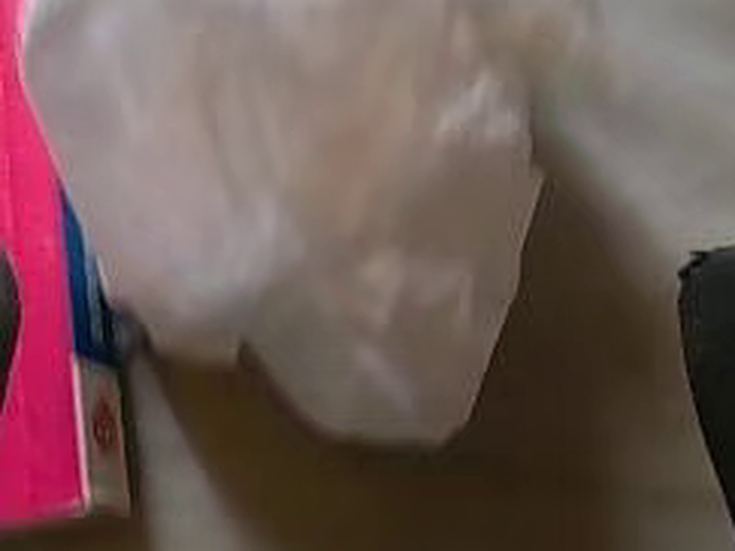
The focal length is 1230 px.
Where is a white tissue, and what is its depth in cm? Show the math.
Pixel: (291, 31)
Endpoints: (29, 15), (530, 155)
Apparent span = sqrt((530 - 29)^2 + (155 - 15)^2) = 520 px
True span: about 5.5 cm
Depth = focal length * true span / apparent span = 1230 * 5.5 / 520 = 13.0 cm
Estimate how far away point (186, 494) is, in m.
0.144
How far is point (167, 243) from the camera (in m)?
0.128
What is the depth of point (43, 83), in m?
0.120
